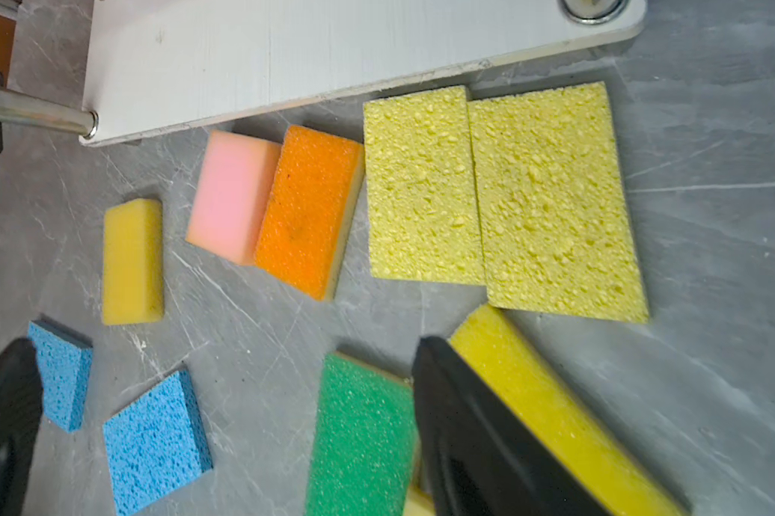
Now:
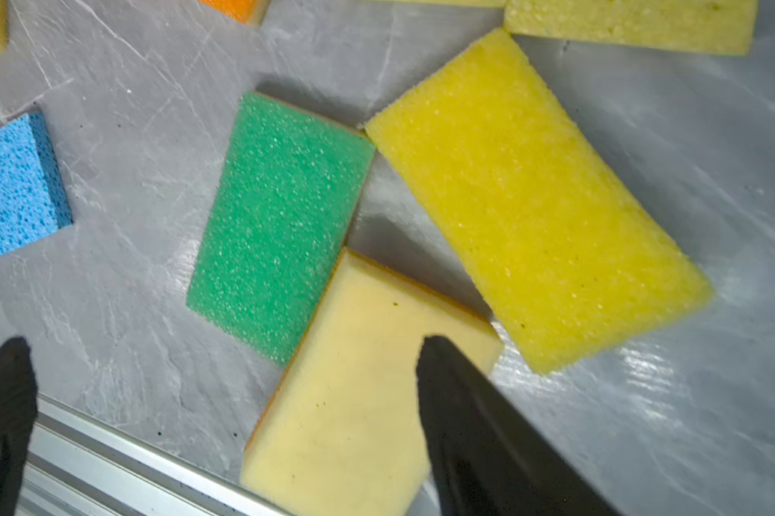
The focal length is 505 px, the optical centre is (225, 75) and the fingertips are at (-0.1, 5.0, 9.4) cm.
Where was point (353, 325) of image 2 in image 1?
out of view
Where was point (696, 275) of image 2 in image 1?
[668, 509]
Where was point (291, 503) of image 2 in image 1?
out of view
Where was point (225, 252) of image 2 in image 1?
[325, 492]
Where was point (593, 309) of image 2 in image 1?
out of view
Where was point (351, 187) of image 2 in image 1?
[408, 431]
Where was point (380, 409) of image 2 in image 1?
out of view
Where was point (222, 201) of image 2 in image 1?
[319, 445]
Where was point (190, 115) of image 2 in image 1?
[292, 371]
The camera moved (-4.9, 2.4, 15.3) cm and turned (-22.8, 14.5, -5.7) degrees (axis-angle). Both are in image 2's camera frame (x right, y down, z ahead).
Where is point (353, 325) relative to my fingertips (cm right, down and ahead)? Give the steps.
Match in image 1: out of view, so can't triangulate
Depth ≈ 21.5 cm
Right of the camera ≈ 5.5 cm
Down from the camera ≈ 10.0 cm
From the fingertips = (right, down, depth) − fingertips = (5.5, 10.0, 21.5) − (-0.1, 5.0, 9.4) = (5.6, 5.0, 12.1) cm
Would the fingertips close on that exact spot? no
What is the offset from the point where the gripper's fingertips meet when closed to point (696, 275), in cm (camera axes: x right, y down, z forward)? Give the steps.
Match in image 1: (668, 509)
Lens distortion: small
Without the rotation = (668, 509) rotated by (22.8, -14.5, 5.7) degrees = (399, 227)
Parallax in x = 399 − 696 = -297 px
Pixels from centre = 399 − 225 = 174 px
Depth = (focal length × move right − pixels from centre × move ahead) / parallax = (505 × (-4.9) − 174 × 15.3) / (-297) = (-2474.5 − 2662.2) / (-297) = -5136.7 / (-297) = 17.3 cm
Right of the camera ≈ 16.2 cm
Down from the camera ≈ 6.4 cm
From the fingertips = (right, down, depth) − fingertips = (16.2, 6.4, 17.3) − (-0.1, 5.0, 9.4) = (16.3, 1.4, 7.9) cm
Would the fingertips close on that exact spot? no
